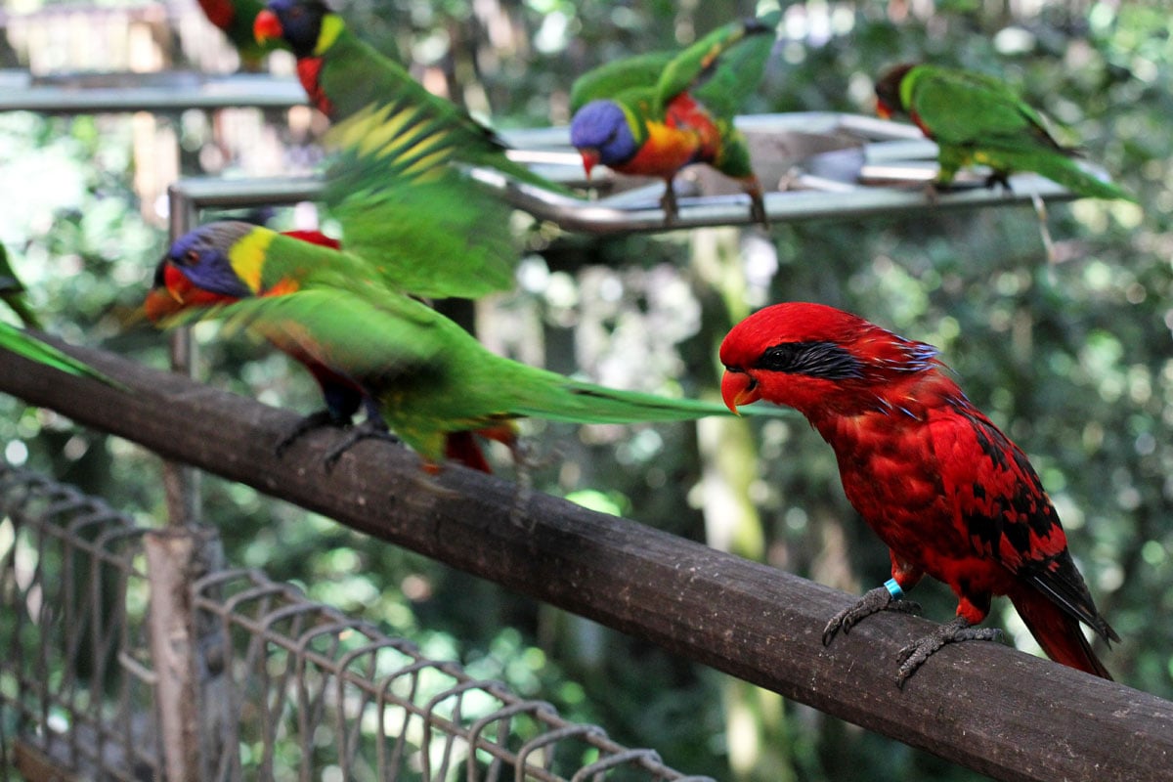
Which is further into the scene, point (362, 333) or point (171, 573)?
point (171, 573)
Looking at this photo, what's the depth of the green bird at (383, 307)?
0.810 metres
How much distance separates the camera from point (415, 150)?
0.896 metres
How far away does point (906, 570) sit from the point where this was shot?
0.787 metres
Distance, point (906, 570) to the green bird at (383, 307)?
0.255 metres
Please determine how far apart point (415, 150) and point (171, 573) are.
0.237 metres
